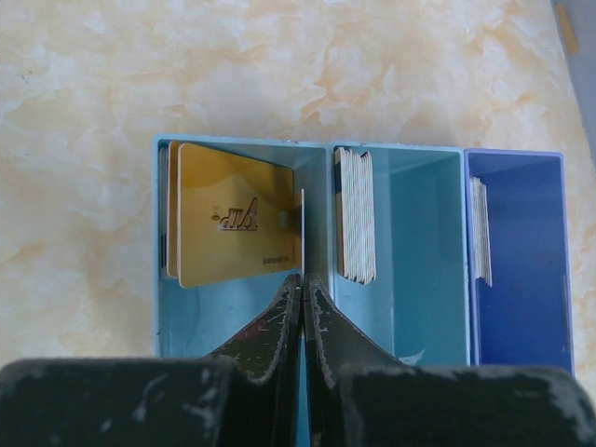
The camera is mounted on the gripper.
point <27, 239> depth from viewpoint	205 mm
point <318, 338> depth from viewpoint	87 mm
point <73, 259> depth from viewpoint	211 mm
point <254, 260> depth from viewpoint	186 mm
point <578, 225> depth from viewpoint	329 mm
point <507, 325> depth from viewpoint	264 mm
